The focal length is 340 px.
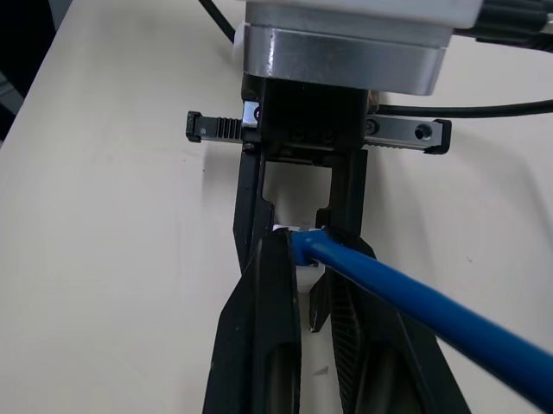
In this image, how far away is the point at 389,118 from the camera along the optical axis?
13.2cm

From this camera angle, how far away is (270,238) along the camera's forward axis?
0.276 feet

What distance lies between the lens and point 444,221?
7.44 inches

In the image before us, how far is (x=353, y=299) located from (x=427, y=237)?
13.5cm

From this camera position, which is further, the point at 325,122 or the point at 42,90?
the point at 42,90

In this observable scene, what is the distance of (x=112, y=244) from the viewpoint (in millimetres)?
167

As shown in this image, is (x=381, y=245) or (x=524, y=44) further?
(x=381, y=245)

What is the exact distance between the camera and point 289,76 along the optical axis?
7.8cm

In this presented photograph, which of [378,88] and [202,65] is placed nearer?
[378,88]

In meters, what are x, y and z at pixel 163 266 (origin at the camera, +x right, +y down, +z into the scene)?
(-0.052, 0.029, 0.164)

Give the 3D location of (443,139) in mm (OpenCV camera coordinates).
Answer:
(68, -27, 135)

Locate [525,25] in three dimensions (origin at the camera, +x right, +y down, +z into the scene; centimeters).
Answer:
(6.1, -4.4, 8.1)

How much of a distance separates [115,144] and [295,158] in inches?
4.41

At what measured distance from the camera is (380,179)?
19.4 centimetres

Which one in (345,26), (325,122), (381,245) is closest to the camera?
(345,26)

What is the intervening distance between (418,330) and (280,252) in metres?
0.03

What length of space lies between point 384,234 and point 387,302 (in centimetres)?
12.7

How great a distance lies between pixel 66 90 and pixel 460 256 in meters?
0.24

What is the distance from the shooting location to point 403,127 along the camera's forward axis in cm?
13.3

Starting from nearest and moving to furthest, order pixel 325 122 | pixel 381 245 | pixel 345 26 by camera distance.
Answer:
pixel 345 26 < pixel 325 122 < pixel 381 245

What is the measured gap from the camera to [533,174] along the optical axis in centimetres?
20.7

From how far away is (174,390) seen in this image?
14.4 centimetres

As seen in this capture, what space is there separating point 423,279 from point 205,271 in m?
0.11
